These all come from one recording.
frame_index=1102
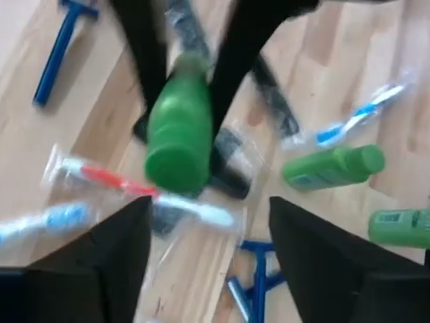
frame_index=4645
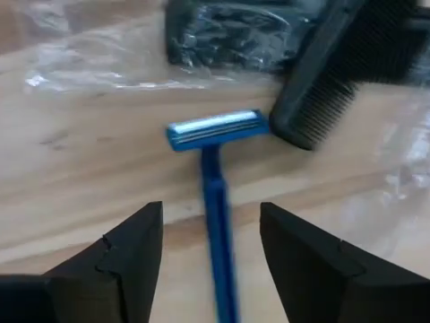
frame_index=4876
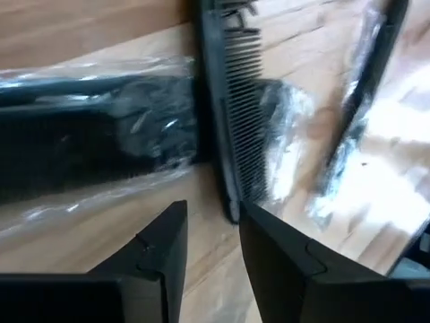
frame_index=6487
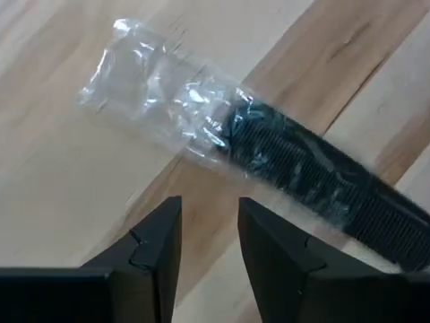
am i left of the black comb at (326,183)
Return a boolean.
True
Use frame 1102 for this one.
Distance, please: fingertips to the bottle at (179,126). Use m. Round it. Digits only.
0.04
